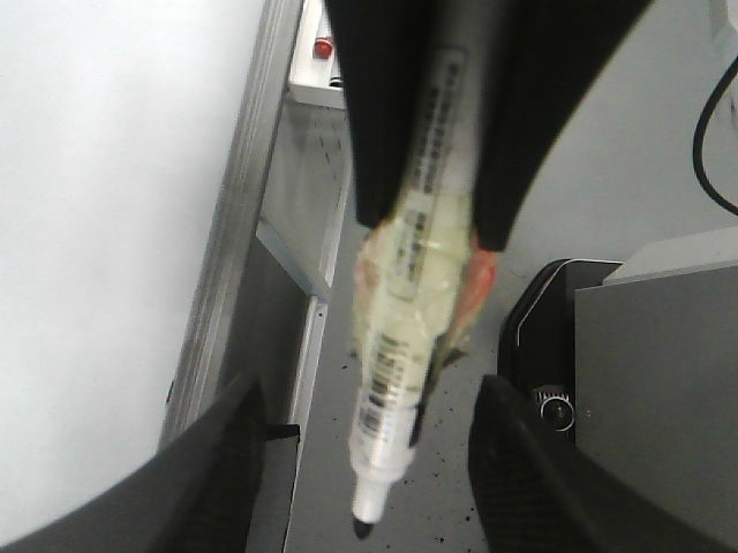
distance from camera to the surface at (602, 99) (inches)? ~47.3 inches
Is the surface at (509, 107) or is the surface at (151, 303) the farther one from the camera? the surface at (151, 303)
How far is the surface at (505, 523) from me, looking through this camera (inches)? ~3.7 inches
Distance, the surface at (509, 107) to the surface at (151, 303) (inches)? ~7.2 inches
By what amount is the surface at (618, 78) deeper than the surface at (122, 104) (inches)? ~38.9 inches
